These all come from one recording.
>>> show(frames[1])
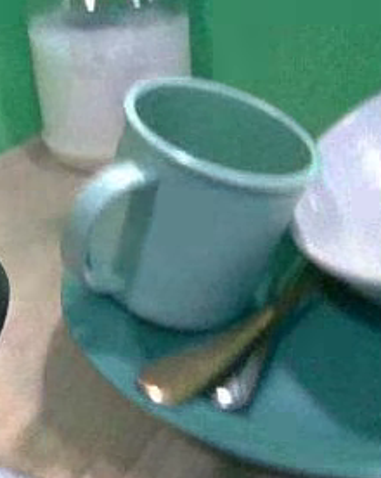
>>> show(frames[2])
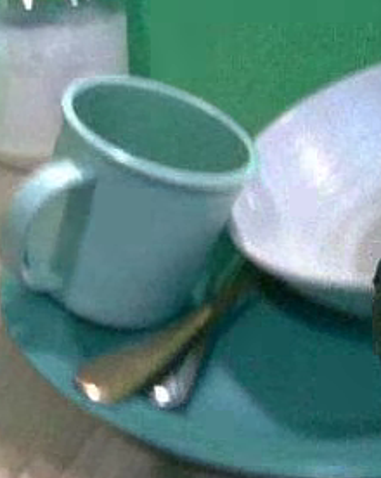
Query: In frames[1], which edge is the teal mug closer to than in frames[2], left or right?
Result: right
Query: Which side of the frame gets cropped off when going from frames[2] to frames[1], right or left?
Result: right
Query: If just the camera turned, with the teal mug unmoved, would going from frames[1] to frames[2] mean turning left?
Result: no
